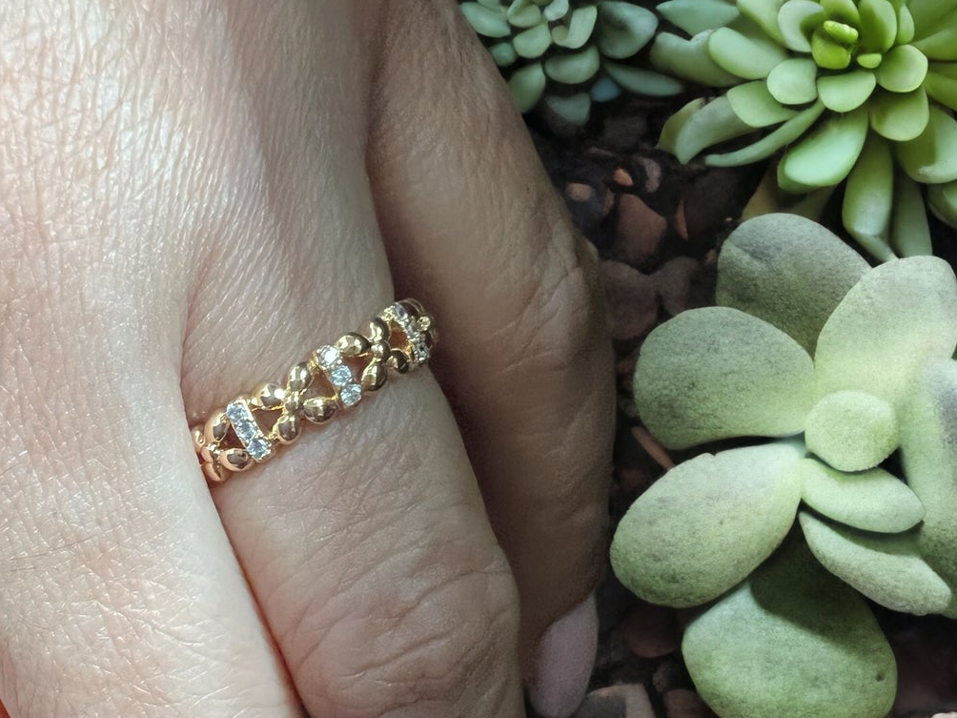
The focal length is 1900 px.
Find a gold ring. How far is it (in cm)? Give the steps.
Pixel: (313, 392)
Edges: (200, 461), (429, 319)
Apparent span = sqrt((429 - 200)^2 + (461 - 319)^2) = 269 px
Real span ≈ 2.1 cm
Depth = focal length * real span / apparent span = 1900 * 2.1 / 269 = 14.8 cm
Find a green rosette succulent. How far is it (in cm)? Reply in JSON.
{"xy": [835, 471], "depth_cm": 16.2}
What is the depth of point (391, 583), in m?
0.15
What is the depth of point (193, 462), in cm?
14.5
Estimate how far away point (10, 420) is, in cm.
14.0
